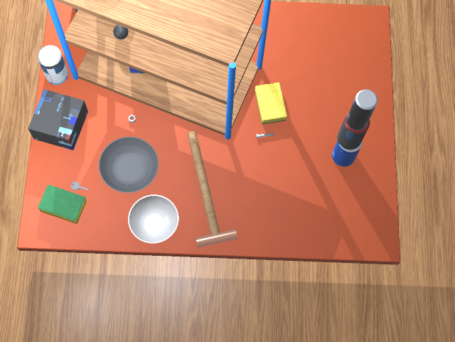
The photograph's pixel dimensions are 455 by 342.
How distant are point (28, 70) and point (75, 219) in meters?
1.135

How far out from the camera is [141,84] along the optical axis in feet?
7.399

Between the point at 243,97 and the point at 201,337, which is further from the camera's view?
the point at 201,337

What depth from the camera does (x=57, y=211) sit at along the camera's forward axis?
6.898ft

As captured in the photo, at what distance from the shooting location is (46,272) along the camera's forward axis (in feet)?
9.085

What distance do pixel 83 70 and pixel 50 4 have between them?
1.278 ft

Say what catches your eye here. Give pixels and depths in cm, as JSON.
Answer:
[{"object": "bowl", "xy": [153, 219], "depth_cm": 213.3}, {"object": "can", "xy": [52, 65], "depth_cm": 215.6}]

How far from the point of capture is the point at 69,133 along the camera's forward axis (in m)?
2.132

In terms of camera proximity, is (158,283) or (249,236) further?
(158,283)

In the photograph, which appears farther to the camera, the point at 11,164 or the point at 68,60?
the point at 11,164

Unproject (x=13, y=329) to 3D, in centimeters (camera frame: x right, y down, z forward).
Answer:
(-74.2, 54.7, 269.9)

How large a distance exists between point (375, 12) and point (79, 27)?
90.2 cm

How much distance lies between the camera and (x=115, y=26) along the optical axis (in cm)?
207.9

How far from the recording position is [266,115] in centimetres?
221.7

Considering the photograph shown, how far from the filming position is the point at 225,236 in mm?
2098

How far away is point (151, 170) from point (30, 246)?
0.384 metres

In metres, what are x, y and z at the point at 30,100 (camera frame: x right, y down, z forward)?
(-0.754, -0.269, 2.993)

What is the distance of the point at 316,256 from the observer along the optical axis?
211.2cm
